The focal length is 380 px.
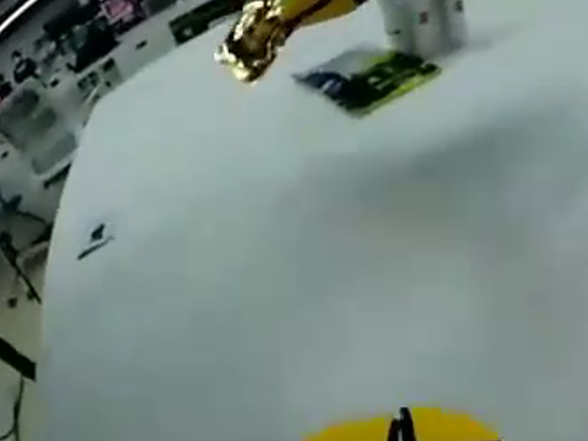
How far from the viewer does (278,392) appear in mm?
190

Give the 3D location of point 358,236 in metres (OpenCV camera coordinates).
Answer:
(0.042, 0.010, 0.242)

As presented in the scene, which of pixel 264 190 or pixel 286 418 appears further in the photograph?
pixel 264 190

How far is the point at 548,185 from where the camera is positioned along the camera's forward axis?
0.21 m

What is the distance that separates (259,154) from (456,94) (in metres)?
0.20

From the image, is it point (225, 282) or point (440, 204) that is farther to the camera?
point (225, 282)

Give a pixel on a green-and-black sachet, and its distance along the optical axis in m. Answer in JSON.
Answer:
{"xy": [371, 80], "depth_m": 0.376}

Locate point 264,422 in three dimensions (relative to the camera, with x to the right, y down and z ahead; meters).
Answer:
(-0.021, 0.106, 0.181)

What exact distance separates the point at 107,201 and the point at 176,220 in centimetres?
16.8

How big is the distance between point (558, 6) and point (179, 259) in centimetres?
63.3

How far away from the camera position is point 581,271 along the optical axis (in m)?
0.16

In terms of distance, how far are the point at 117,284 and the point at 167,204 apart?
9.4 cm

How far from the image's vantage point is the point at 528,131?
9.75 inches

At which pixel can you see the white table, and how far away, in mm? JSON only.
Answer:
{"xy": [349, 255], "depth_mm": 234}

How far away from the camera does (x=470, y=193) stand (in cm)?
22.9

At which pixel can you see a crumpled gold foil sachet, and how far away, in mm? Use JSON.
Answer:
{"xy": [248, 43], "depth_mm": 230}

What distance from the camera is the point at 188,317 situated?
0.830 ft

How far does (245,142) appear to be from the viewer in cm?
38.7

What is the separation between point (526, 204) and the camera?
0.20m

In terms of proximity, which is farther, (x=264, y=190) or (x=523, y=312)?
(x=264, y=190)
